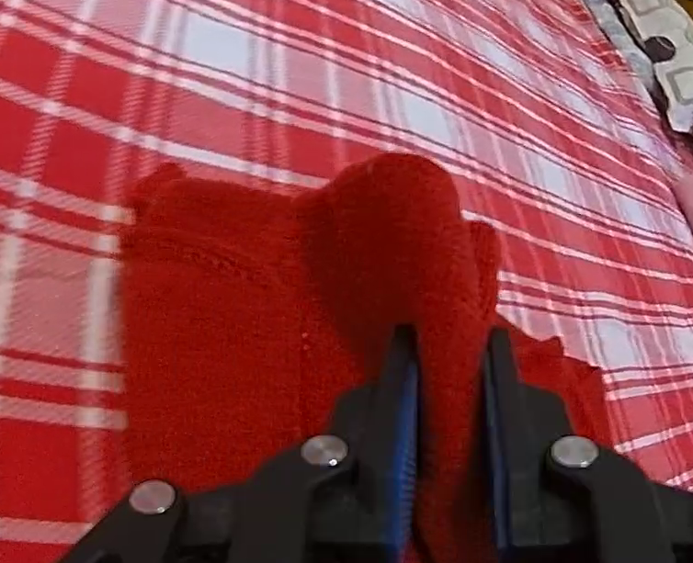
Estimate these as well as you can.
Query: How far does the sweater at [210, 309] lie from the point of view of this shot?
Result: About 15.9 cm
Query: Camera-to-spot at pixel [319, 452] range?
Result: About 8.4 cm
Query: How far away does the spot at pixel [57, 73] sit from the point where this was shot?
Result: About 21.9 cm
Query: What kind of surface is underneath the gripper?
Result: A red and white plaid cloth
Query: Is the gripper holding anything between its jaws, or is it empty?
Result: Holding some fabric
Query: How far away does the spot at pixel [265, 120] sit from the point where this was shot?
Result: About 29.2 cm
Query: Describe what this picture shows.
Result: A black gripper pinches a raised fold of a red knitted garment lying on a red and white plaid cloth.
